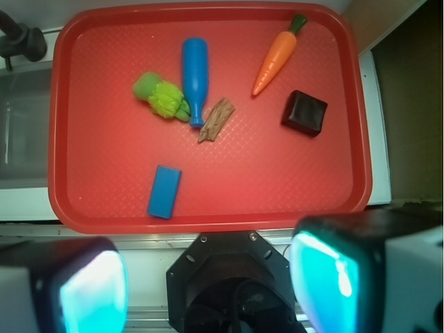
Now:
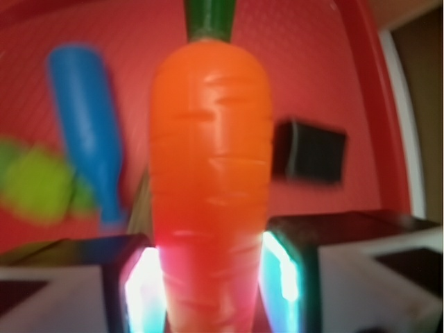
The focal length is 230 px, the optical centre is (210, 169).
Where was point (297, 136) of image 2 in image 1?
[297, 98]
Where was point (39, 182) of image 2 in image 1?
[169, 96]
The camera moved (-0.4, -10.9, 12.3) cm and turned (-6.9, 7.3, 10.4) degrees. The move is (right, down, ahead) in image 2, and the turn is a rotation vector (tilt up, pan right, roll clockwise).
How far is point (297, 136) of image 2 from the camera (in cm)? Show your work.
In image 1: (297, 98)
Lens distortion: small
Corrected for the turn = (297, 98) rotated by (6.9, -7.3, -10.4) degrees = (252, 57)
Parallax in y = 57 - 136 = -79 px
Pixels from centre = 57 - 169 = -112 px
Depth = (focal length * move down - pixels from centre * move ahead) / parallax = (230 * (-10.9) - (-112) * 12.3) / (-79) = (-2507 - (-1377.6)) / (-79) = -1129.4 / (-79) = 14.3 cm
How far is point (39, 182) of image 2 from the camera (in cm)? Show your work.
In image 1: (169, 96)
Lens distortion: too large to triangulate
Depth: about 11.9 cm
